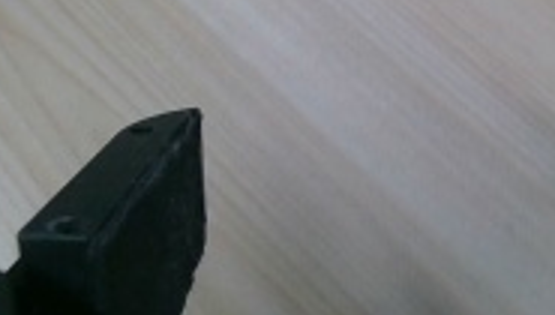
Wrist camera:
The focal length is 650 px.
The additional distance from the camera to pixel (67, 28), beyond pixel (220, 250), is 23 millimeters.
In camera coordinates, pixel (433, 61) has a depth of 165 millimeters.
In camera coordinates, pixel (295, 19) has a depth of 171 millimeters.
Measured from the camera, pixel (106, 127) is 163 millimeters away.
The z-distance from the camera to pixel (415, 145) is 157 millimeters.
